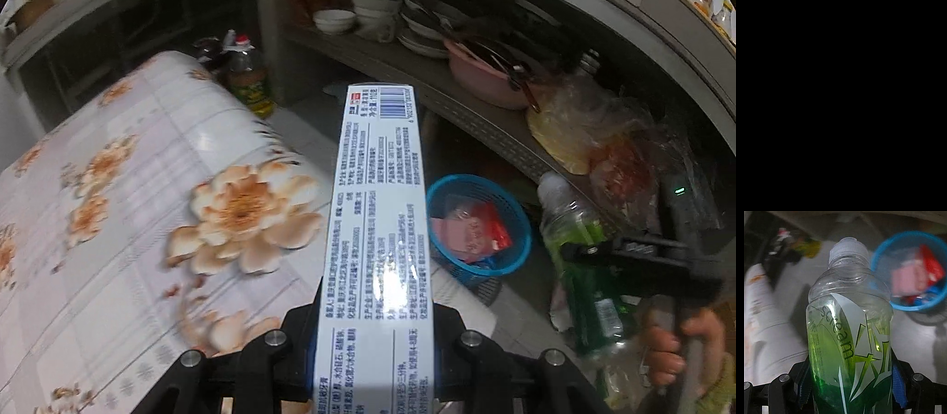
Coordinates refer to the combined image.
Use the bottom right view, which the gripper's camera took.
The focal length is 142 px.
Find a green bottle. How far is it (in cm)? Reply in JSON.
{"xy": [849, 334], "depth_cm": 8.0}
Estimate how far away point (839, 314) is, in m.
0.083
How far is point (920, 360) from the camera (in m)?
0.458
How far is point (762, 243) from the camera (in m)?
1.068
